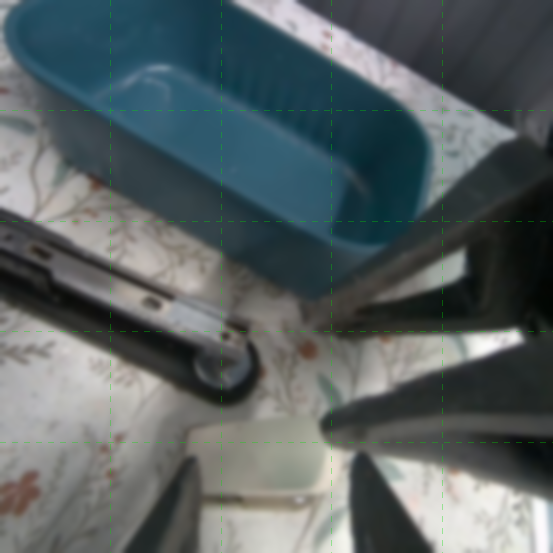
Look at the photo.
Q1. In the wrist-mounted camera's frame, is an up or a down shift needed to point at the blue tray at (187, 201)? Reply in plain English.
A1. Per the wrist feed, pointing the jaws at the blue tray at (187, 201) needs a move up.

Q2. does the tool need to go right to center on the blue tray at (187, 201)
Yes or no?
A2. No

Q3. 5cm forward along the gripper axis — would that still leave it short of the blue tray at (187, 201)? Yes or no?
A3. Yes

